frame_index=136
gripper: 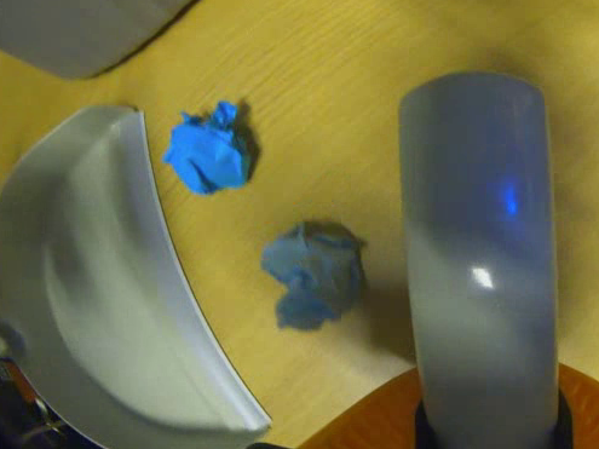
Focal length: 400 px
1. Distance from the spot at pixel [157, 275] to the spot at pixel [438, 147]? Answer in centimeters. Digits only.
17.4
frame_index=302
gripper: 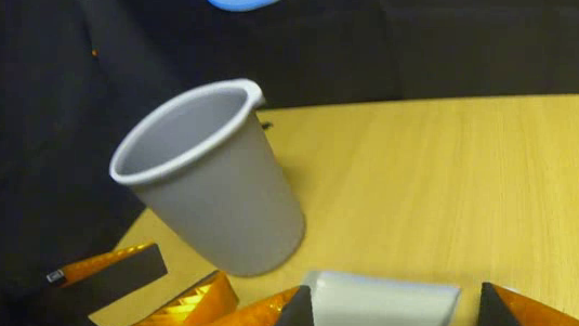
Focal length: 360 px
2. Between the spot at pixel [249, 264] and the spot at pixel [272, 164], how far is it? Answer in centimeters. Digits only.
15.4
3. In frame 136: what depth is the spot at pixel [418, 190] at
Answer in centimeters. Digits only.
8.3
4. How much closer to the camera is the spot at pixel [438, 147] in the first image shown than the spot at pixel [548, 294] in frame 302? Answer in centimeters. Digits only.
20.0
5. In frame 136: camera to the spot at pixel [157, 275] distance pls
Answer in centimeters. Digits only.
20.3
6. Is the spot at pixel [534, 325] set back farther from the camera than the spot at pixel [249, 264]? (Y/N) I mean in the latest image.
N
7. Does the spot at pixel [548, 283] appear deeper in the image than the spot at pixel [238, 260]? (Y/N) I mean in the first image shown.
N
